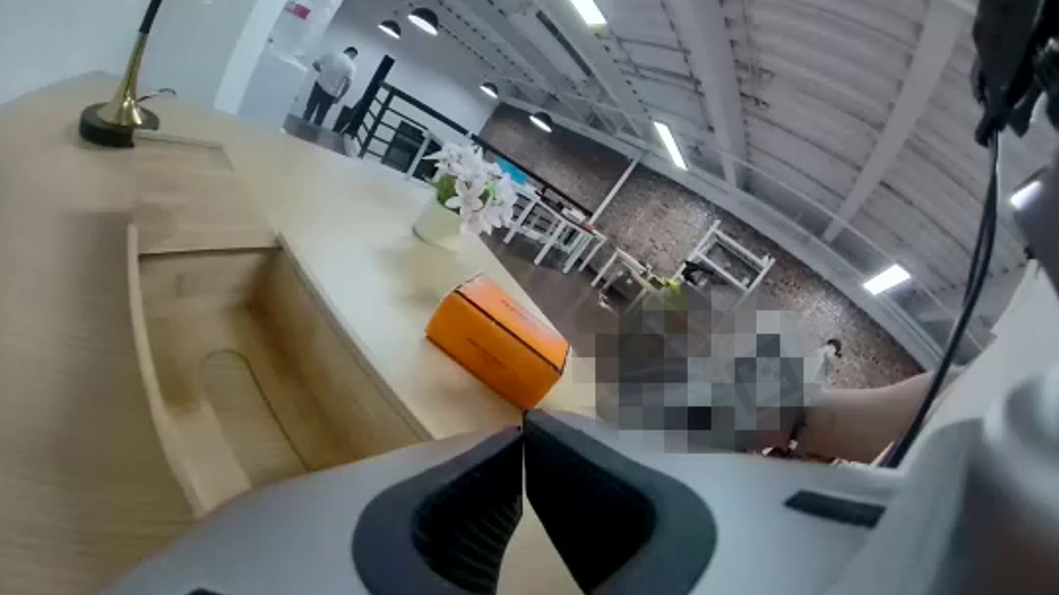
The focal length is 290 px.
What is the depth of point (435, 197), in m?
0.547
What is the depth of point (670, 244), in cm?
428.0
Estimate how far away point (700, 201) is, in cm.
413.3
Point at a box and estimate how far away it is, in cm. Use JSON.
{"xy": [500, 344], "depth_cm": 31.7}
